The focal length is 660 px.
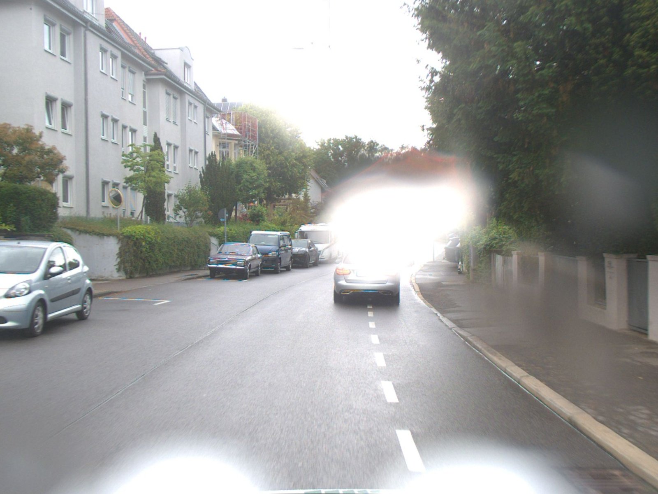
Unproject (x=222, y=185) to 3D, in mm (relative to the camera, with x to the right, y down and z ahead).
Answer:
(-6417, -3561, 39912)

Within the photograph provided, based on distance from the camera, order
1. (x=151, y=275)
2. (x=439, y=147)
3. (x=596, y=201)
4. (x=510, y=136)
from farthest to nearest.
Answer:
(x=151, y=275), (x=439, y=147), (x=596, y=201), (x=510, y=136)

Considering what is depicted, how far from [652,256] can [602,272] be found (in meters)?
1.55

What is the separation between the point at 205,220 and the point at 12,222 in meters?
22.4

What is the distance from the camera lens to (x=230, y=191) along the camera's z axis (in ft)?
132

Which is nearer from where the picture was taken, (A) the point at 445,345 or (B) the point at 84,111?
(A) the point at 445,345

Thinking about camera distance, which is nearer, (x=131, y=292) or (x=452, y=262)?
(x=131, y=292)

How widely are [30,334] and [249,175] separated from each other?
31.7 m

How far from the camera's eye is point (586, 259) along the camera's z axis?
12.8 meters

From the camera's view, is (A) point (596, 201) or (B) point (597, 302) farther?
(B) point (597, 302)

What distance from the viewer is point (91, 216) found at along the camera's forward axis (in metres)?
27.7

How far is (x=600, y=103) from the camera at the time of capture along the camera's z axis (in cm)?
864

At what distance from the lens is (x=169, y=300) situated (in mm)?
17602

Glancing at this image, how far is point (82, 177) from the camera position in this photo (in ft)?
90.3

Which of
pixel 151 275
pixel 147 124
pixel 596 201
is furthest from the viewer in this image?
pixel 147 124

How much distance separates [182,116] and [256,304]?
2618cm

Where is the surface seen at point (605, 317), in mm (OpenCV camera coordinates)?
(4975, 1209, 11996)

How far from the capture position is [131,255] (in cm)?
2460

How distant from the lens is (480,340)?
34.8ft

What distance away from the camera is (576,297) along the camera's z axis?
552 inches

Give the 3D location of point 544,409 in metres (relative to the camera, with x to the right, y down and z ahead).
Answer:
(2.14, 1.53, 6.61)

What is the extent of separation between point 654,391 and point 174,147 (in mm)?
35597

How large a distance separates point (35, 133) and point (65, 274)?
1486 centimetres
